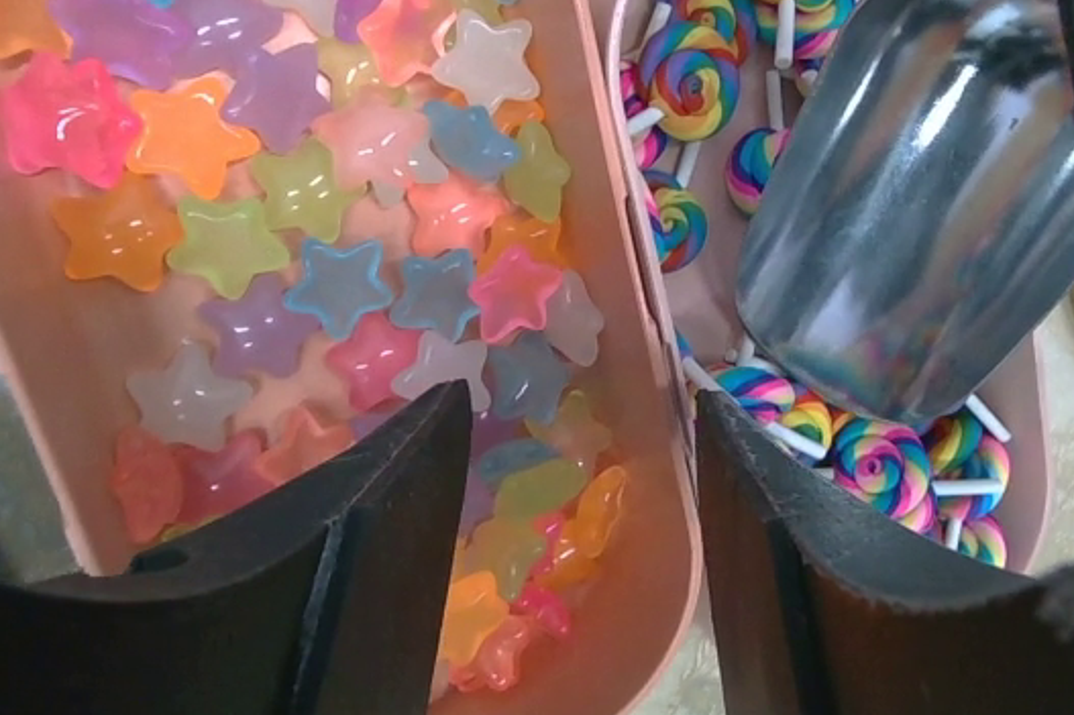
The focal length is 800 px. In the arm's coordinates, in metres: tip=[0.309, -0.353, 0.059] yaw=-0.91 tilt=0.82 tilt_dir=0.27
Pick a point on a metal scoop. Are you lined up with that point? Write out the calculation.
Metal scoop: at (918, 245)
Where the gripper would land if lowered straight down: (533, 367)
Error right in the image: about 0.059 m
Error up in the image: about 0.029 m
Image right, in the arm's axes = (cos(yaw), sin(yaw)) = (cos(-0.91), sin(-0.91)) = (0.614, -0.790)
Image up, in the arm's axes = (-sin(yaw), cos(yaw)) = (0.790, 0.614)
Move = error right * image right + error up * image up = 0.059 * (0.614, -0.790) + 0.029 * (0.790, 0.614) = (0.059, -0.029) m
Goal = tip + move = (0.309, -0.353) + (0.059, -0.029) = (0.368, -0.382) m
Distance to move = sqrt(0.059^2 + (-0.029)^2) = 0.066 m
Lined up (within 0.02 m)? 0.066 >= 0.02, so no
